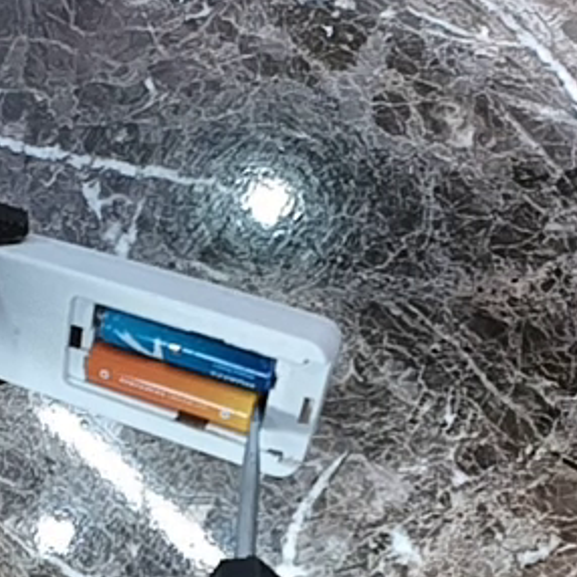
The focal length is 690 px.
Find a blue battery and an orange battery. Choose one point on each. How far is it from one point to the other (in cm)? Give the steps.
Blue battery: at (194, 352), depth ≈ 15.6 cm
Orange battery: at (136, 376), depth ≈ 16.3 cm
Gap in the image plane ≈ 1.5 cm
Depth gap = 16.3 - 15.6 = 0.7 cm
Total distance = √(gap in the image plane² + depth gap²) = √(1.5² + 0.7²) = 1.7 cm
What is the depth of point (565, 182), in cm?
21.7
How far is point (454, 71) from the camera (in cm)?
23.3
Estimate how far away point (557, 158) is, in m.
0.218
